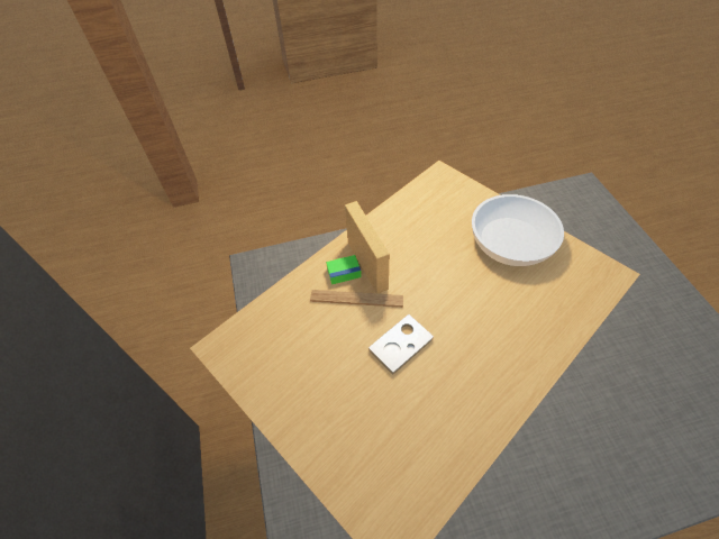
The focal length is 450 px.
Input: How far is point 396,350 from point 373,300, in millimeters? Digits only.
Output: 94
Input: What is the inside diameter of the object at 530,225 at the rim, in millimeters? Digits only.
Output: 140
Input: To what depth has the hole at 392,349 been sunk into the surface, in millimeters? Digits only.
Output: 5
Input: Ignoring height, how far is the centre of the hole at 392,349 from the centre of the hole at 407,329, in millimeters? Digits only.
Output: 42
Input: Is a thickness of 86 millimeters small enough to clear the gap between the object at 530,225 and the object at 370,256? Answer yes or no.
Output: Yes.
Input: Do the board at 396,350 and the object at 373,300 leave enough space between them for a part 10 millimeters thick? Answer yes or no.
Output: Yes.
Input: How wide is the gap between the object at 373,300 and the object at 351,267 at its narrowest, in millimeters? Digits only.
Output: 15
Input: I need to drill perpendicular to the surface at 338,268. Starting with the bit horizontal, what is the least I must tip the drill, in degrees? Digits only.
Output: 88
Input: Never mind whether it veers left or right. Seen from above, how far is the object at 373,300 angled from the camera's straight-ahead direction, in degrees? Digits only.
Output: 82
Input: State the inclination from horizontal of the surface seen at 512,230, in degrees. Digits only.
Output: 0
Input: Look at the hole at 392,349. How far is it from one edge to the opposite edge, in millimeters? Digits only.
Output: 26
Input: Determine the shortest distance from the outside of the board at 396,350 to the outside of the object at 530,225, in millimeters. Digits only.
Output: 170
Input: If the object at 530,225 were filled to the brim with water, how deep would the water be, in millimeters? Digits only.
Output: 36
